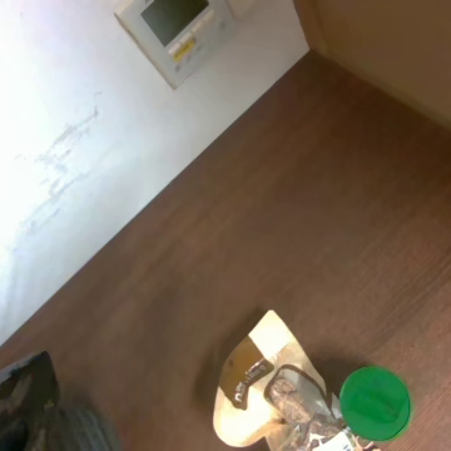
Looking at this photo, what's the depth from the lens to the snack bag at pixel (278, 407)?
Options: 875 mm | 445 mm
445 mm
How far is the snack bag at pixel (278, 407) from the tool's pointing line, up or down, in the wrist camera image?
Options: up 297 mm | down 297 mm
down 297 mm
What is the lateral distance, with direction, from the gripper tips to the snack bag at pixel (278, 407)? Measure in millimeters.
right 7 mm
